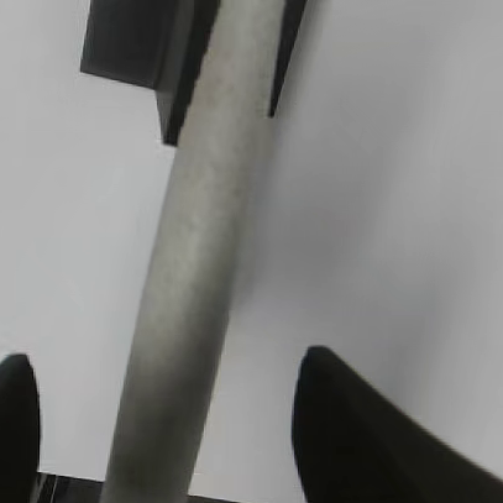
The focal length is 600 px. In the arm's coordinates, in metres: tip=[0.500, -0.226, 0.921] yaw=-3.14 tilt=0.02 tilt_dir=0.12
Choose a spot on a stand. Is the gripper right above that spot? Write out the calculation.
Stand: at (139, 37)
Going straight down, the gripper lands at: (170, 401)
Gap right in the image ≈ -0.012 m
Gap up in the image ≈ 0.059 m
Image right, in the arm's axes = (cos(yaw), sin(yaw)) = (cos(-3.14), sin(-3.14)) = (-1.000, -0.002)
Image up, in the arm's axes = (-sin(yaw), cos(yaw)) = (0.002, -1.000)
Move = gap right × image right + gap up × image up = -0.012 × (-1.000, -0.002) + 0.059 × (0.002, -1.000) = (0.012, -0.059) m
Target = tip + move = (0.500, -0.226) + (0.012, -0.059) = (0.512, -0.285) m
Length of the move = √(0.012² + (-0.059)²) = 0.060 m
Lined up (within 0.02 m)? 0.060 ≥ 0.02, so no
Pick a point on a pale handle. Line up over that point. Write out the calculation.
Pale handle: at (193, 273)
Going straight down, the gripper lands at: (170, 401)
Gap right in the image ≈ 0.004 m
Gap up in the image ≈ 0.028 m
Image right, in the arm's axes = (cos(yaw), sin(yaw)) = (cos(-3.14), sin(-3.14)) = (-1.000, -0.002)
Image up, in the arm's axes = (-sin(yaw), cos(yaw)) = (0.002, -1.000)
Move = gap right × image right + gap up × image up = 0.004 × (-1.000, -0.002) + 0.028 × (0.002, -1.000) = (-0.004, -0.028) m
Target = tip + move = (0.500, -0.226) + (-0.004, -0.028) = (0.496, -0.254) m
Length of the move = √((-0.004)² + (-0.028)²) = 0.028 m
Lined up to begin with (within 0.02 m)? 0.028 ≥ 0.02, so no
